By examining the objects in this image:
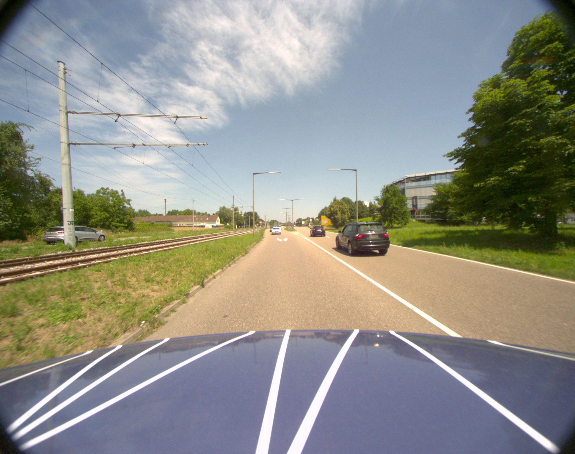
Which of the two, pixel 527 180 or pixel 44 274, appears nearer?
pixel 44 274

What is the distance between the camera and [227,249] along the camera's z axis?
11460 mm

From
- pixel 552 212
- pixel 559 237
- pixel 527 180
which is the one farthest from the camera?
pixel 559 237

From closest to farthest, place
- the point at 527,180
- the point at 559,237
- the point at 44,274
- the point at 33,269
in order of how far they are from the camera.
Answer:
the point at 44,274 → the point at 33,269 → the point at 527,180 → the point at 559,237

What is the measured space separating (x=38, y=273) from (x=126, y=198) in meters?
42.1

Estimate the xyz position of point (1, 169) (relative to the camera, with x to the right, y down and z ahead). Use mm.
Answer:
(-19541, -4034, 13737)

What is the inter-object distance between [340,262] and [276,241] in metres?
15.3

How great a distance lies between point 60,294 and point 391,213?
46419mm

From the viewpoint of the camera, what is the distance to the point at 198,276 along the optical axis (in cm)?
610

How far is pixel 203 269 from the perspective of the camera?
7.05 m

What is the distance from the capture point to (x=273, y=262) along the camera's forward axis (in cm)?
957

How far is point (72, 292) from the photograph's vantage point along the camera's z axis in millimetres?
3610

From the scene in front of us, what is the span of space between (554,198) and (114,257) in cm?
1880

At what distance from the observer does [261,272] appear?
25.0ft

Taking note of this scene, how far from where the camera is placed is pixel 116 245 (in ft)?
45.5

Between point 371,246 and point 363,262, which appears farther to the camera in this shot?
point 363,262

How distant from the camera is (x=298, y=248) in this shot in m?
15.2

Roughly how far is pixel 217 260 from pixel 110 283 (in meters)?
4.57

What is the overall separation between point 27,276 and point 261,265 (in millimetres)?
6915

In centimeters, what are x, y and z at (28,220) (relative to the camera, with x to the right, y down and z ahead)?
(-2018, -69, 1568)

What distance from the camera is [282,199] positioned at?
56563mm

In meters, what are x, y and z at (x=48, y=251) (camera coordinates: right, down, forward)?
(-12.01, 1.10, 10.09)

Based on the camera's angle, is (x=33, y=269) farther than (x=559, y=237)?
No
